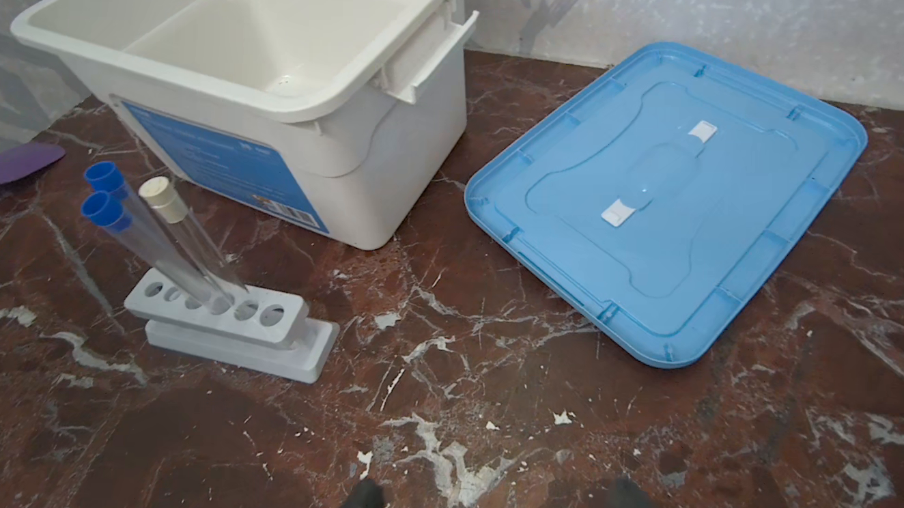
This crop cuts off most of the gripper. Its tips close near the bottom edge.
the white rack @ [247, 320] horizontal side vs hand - left
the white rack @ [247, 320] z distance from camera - 34cm
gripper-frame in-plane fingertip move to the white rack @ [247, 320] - left 17cm, down 12cm
